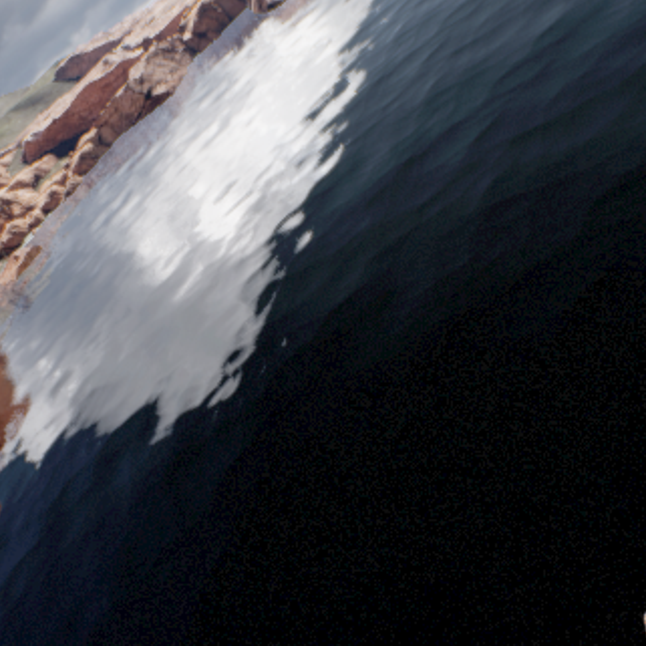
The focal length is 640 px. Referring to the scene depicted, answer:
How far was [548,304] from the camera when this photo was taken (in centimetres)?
3310

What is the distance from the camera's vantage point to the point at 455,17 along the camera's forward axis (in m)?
67.0

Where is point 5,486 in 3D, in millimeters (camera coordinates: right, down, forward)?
(-28807, 14755, 53823)

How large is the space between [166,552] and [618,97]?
3760 centimetres

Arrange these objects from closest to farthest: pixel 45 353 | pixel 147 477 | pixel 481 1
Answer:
pixel 147 477, pixel 481 1, pixel 45 353

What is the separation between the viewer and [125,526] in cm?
3958

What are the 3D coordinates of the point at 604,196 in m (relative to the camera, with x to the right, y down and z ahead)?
(14.04, -6.47, 36.32)

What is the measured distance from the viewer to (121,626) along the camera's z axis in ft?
110

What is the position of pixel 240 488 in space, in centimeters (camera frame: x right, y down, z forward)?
(-489, 941, 3604)

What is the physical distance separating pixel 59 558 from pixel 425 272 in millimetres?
30619

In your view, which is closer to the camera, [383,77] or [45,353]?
[383,77]

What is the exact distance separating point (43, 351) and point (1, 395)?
23.6 feet

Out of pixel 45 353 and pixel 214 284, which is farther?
pixel 45 353

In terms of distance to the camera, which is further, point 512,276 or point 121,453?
point 121,453

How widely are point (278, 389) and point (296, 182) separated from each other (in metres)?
27.8

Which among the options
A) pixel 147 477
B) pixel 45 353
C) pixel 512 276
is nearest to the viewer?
pixel 512 276

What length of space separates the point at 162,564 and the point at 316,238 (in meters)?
27.6

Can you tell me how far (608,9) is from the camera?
50.0 metres

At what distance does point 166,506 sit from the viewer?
3870 cm

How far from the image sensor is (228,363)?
46.2 m

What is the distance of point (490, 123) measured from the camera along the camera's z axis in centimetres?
4844

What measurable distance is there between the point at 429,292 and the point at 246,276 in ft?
66.1

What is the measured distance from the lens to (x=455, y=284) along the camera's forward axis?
38008 millimetres
